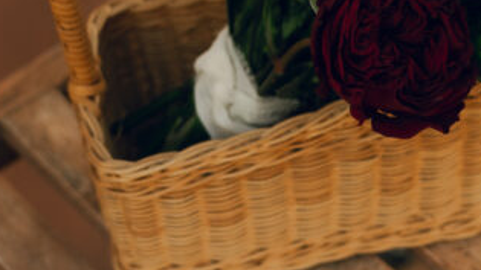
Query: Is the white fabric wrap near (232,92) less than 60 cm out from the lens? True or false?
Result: false
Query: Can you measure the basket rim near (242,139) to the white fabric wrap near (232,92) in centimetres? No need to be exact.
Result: Best guess: 5 cm.
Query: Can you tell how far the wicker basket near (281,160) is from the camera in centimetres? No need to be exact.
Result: Roughly 103 cm.
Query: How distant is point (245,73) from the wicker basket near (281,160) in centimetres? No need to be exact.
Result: About 5 cm, straight-line.
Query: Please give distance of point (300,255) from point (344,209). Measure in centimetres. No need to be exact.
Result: Roughly 4 cm in a straight line.
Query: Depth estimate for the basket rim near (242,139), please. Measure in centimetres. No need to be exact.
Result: Somewhere near 102 cm.
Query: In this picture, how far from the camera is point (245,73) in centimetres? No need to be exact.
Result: About 106 cm.
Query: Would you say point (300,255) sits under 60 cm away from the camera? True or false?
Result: false
